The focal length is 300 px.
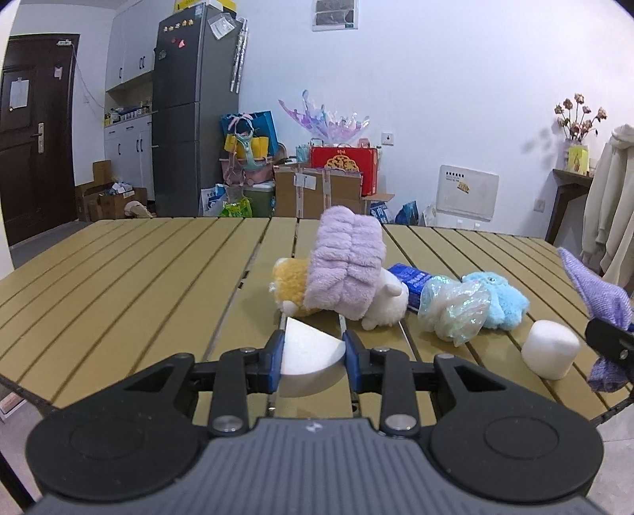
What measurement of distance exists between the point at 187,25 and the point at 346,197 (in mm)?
1774

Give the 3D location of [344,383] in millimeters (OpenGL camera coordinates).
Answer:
(21, -88, -207)

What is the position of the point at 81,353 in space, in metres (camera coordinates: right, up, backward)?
(-0.216, -0.082, -0.198)

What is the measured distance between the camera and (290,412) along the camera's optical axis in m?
0.178

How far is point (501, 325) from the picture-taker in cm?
25.9

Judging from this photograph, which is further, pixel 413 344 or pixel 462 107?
pixel 462 107

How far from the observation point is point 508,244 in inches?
21.87

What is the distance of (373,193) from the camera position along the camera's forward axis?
1.657 m

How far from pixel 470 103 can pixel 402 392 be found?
83.65 inches

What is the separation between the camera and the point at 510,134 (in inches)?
60.61

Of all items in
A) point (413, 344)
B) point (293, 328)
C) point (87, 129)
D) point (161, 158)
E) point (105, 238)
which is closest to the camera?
point (293, 328)

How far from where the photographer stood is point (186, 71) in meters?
1.629

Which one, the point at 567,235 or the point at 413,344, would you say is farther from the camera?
the point at 567,235

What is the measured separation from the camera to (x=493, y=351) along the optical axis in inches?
9.27

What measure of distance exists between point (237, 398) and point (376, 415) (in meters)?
0.140

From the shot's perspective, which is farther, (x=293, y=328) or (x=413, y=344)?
(x=413, y=344)

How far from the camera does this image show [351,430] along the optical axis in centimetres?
5.7

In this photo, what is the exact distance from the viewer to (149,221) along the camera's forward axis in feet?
1.962

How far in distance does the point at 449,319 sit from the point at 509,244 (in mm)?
464

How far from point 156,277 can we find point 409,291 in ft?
1.026

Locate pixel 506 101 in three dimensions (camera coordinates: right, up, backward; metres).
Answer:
(1.277, 1.100, -1.464)

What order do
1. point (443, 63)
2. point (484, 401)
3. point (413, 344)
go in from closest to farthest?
point (484, 401)
point (413, 344)
point (443, 63)

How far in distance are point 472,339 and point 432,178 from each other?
1.857m
